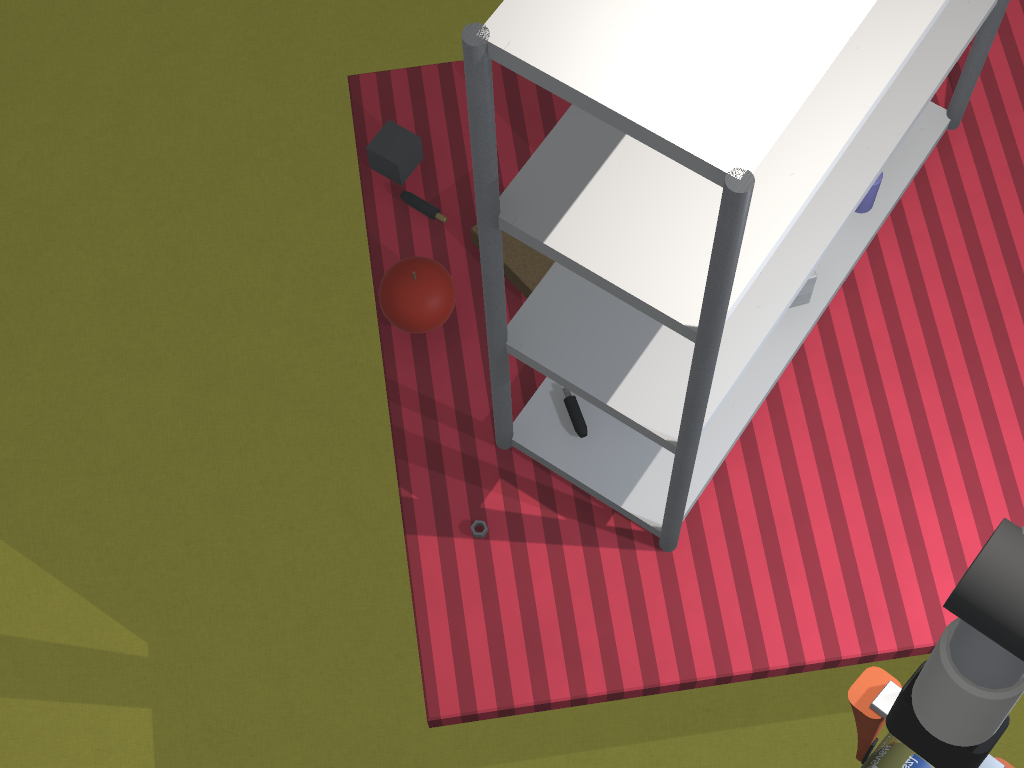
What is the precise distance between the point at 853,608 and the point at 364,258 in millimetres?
1182

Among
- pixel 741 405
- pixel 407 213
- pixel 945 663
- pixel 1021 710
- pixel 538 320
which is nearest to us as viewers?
pixel 945 663

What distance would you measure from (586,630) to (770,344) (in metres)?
0.301

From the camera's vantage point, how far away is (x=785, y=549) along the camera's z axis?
4.520 feet

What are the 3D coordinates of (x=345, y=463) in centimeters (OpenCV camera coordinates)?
(-22.6, 10.8, 223.7)

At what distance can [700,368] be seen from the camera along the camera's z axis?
1.046 m

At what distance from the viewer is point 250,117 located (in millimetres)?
2469

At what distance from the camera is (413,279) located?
1420mm

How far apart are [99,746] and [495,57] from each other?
1442mm

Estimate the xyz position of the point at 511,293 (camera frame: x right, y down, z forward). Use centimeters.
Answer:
(0.0, -8.2, 148.3)

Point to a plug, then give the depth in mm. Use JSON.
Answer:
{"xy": [575, 413], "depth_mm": 1404}

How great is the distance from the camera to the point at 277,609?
2154mm

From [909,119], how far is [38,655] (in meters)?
1.367

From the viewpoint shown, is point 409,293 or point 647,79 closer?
point 647,79

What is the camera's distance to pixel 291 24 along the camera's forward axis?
2.538 metres

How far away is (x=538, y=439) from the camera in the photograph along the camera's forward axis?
1407 mm

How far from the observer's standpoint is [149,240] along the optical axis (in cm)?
238.6

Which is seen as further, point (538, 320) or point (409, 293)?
point (409, 293)
